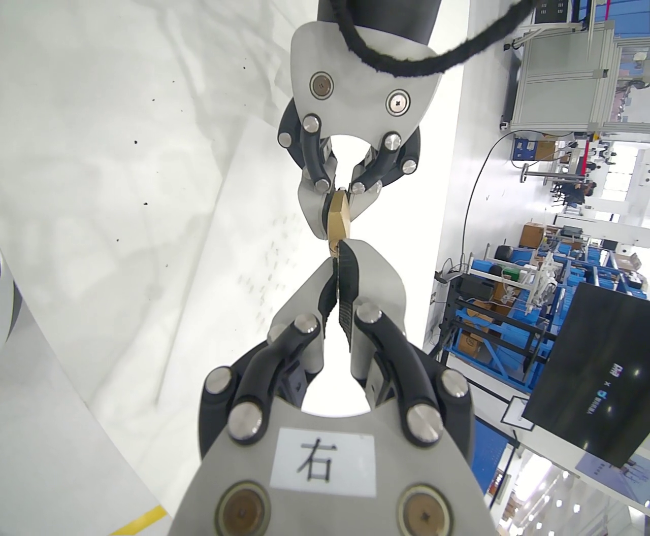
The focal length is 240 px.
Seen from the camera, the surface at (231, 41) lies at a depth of 7.3 inches.
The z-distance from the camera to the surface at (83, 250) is 6.3 inches.
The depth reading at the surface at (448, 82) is 15.6 inches.
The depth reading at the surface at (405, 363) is 2.8 inches.
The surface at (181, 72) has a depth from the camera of 6.7 inches.
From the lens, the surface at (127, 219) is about 6.8 inches away.
